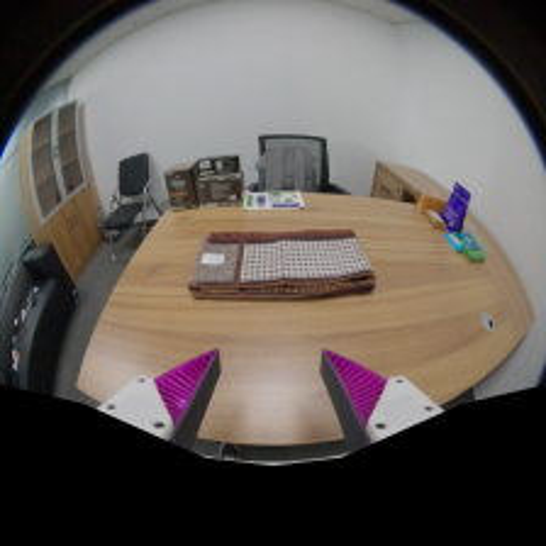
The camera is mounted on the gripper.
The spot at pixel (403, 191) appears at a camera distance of 101 cm.
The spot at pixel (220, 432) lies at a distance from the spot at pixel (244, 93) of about 189 cm.
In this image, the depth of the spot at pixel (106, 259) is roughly 166 cm.
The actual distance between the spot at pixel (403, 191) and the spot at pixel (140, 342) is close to 136 cm.
